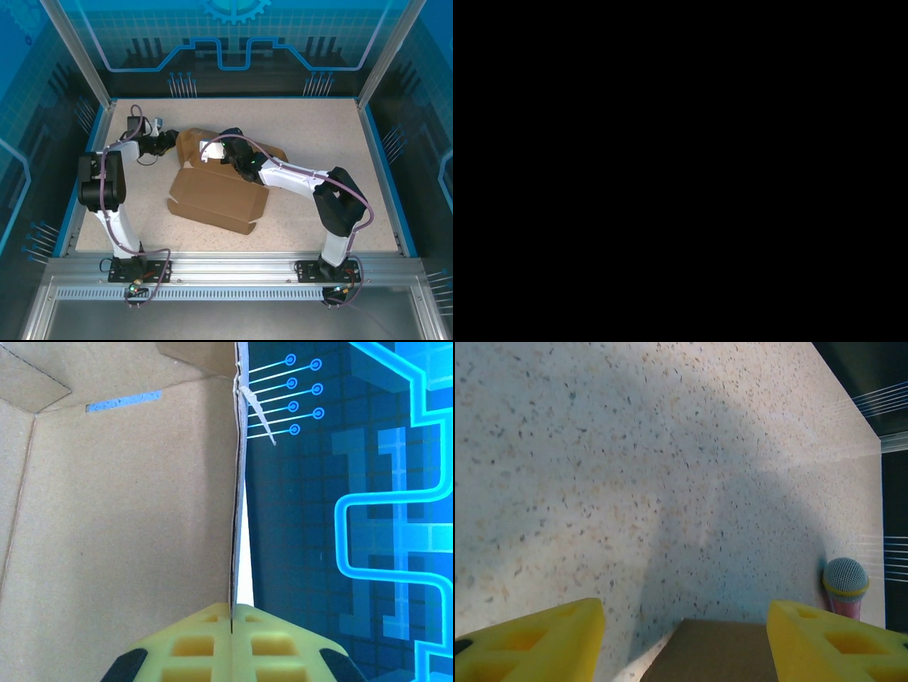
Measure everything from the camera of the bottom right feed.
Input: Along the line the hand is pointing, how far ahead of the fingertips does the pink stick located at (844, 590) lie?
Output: 0.196 meters
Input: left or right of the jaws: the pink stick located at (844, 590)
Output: right
